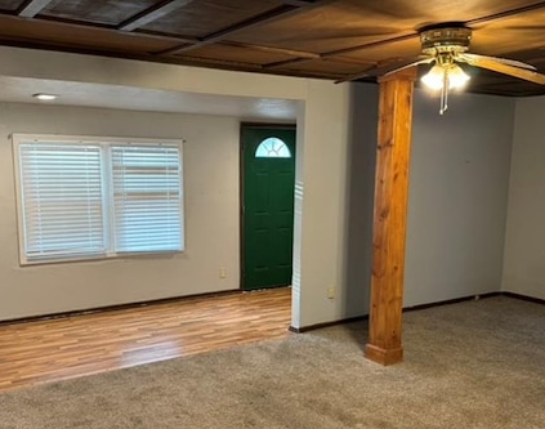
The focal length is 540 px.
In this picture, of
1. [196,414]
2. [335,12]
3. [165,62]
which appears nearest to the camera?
[335,12]

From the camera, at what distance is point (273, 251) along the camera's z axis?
278 inches

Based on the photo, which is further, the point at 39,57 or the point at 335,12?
the point at 39,57

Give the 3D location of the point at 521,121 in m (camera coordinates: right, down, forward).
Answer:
(2.83, -1.05, 6.30)

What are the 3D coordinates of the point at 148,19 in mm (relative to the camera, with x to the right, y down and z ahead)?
(-661, -1033, 2888)

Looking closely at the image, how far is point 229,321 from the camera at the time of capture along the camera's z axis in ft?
17.9

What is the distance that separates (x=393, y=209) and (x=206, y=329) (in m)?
2.21

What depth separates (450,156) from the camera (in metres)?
5.84

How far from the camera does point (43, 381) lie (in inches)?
147

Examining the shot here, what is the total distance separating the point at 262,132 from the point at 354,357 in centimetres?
343

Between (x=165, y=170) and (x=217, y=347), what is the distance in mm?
2420

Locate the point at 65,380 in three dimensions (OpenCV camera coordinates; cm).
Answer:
(-148, 119, 371)

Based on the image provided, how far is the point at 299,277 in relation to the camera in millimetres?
4890

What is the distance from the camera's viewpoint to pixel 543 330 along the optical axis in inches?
201

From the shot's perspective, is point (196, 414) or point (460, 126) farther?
point (460, 126)

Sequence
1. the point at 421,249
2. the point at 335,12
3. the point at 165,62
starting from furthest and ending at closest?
the point at 421,249 → the point at 165,62 → the point at 335,12

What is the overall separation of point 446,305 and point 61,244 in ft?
13.8

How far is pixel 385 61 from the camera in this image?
408cm

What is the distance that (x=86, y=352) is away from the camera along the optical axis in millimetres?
4425

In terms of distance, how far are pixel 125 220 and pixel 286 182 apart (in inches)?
86.8

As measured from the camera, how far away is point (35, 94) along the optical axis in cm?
443

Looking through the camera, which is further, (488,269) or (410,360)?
(488,269)

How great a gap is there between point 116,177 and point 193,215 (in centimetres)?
104
